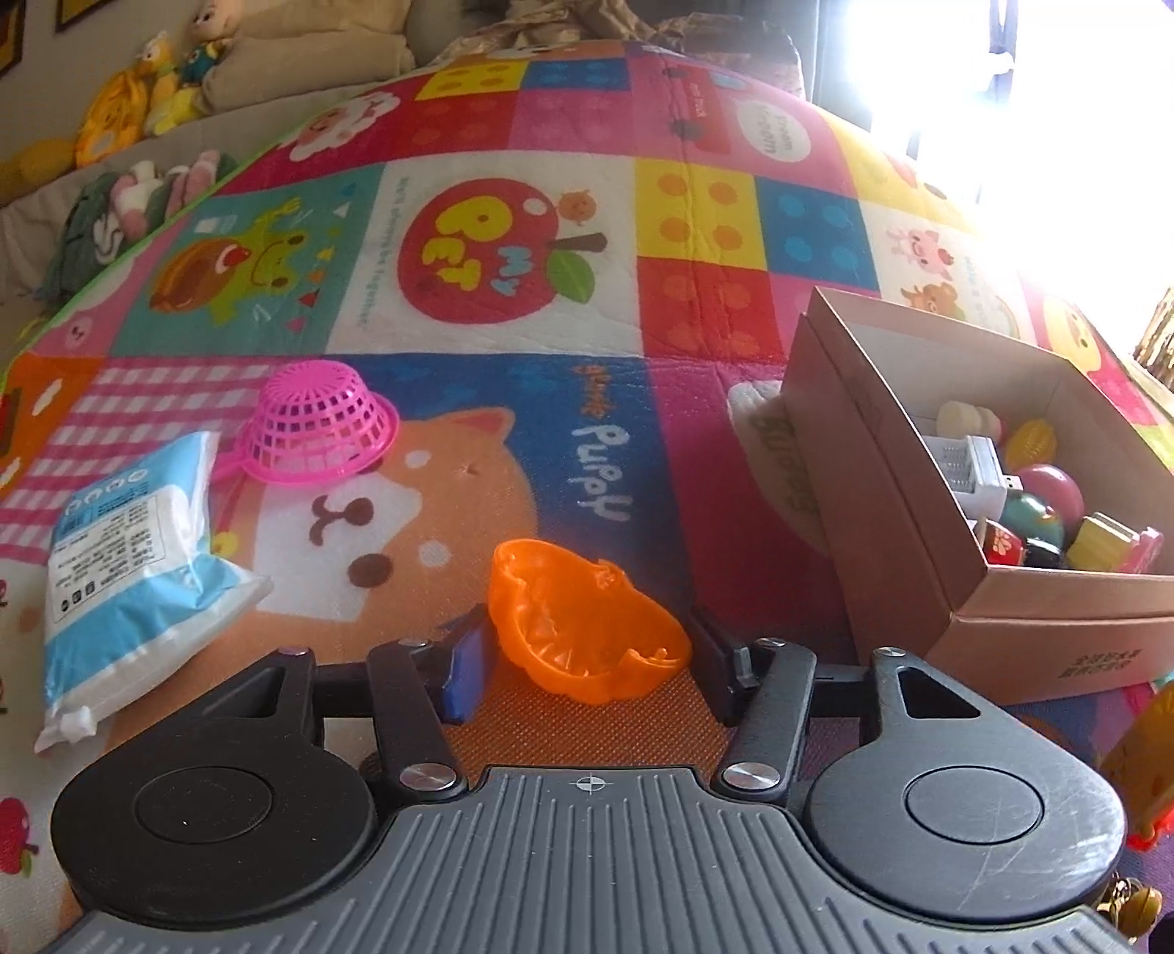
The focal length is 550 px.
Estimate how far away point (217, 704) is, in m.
0.070
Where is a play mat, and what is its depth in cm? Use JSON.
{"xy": [513, 309], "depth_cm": 33.7}
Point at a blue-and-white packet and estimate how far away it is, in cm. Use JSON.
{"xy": [132, 557], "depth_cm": 12.0}
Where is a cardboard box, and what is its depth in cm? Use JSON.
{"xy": [910, 557], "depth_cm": 14.1}
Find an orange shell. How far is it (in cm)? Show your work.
Position in the image: (587, 630)
Endpoints: (487, 597), (689, 664)
Size in the image = √((689 - 487)² + (664 - 597)²) = 213 px
Actual size ≈ 5.3 cm
Distance from the camera = focal length × actual size / size in the image = 550 × 5.3 / 213 = 13.7 cm
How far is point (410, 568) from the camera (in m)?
0.186
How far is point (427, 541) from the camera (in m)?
0.197
